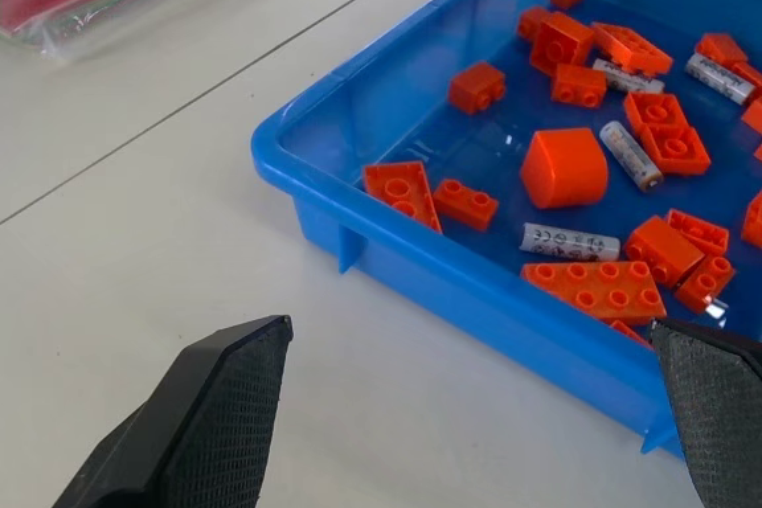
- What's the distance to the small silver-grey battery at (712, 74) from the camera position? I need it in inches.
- It's about 13.1 inches away.
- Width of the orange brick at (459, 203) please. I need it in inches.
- Somewhere near 0.7 inches.
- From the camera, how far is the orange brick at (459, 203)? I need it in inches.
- I'd say 9.9 inches.
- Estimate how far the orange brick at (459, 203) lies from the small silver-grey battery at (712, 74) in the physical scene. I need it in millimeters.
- That's roughly 214 millimeters.
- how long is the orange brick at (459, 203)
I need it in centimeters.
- About 2.9 centimeters, I think.
